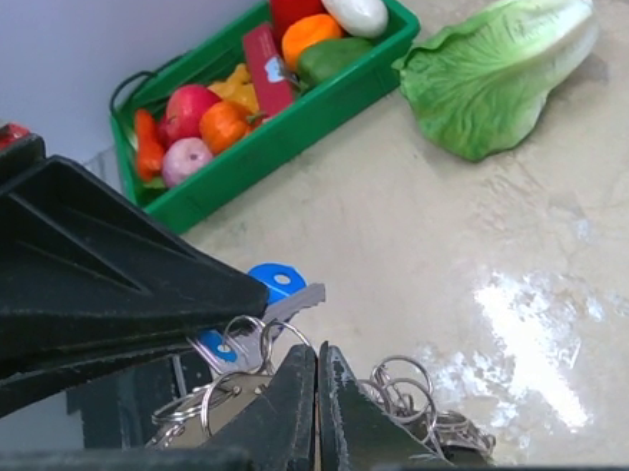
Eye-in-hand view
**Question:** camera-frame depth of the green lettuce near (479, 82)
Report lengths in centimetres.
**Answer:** 48.7 cm

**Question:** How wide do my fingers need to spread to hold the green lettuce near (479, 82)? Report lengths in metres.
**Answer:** 0.108 m

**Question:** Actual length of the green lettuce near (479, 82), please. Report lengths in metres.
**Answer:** 0.170 m

